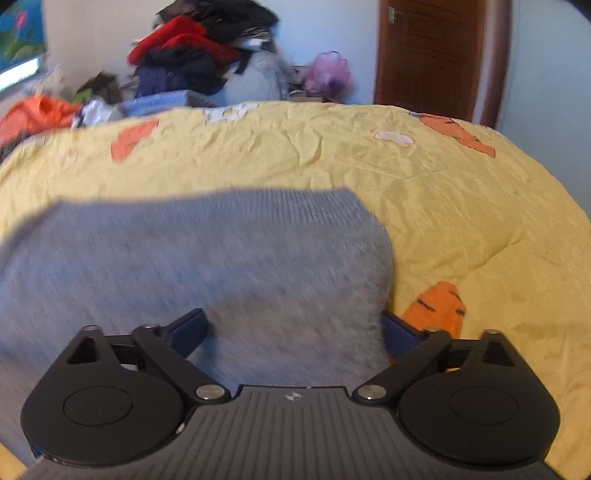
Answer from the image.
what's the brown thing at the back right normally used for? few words Closing off a room's entrance
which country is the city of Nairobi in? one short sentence Nairobi is in Kenya.
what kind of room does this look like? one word Bedroom
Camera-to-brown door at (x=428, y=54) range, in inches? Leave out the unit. 60.2
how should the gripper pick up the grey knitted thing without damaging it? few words Pinch a fold gently, don't snag it
